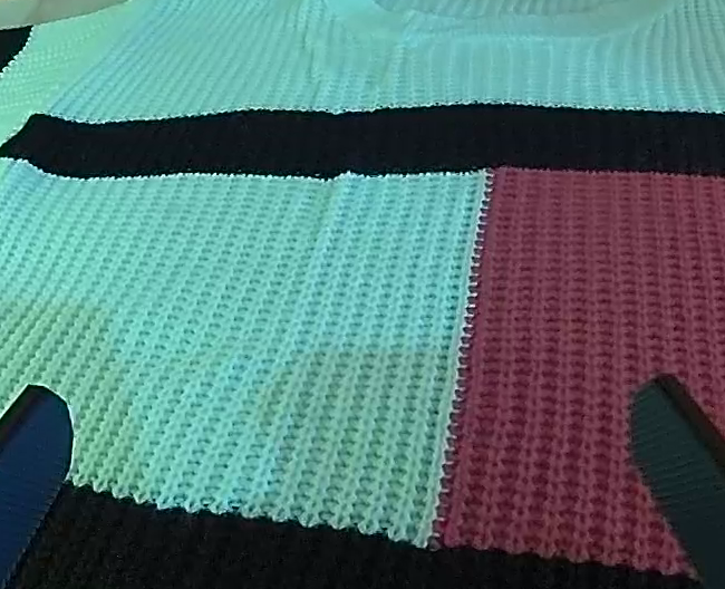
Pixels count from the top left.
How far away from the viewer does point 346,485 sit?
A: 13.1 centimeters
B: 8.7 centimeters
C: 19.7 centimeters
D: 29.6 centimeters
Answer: C
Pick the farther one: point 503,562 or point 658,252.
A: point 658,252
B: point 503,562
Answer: A
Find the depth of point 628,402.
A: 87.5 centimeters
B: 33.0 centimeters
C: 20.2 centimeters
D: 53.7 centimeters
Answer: C
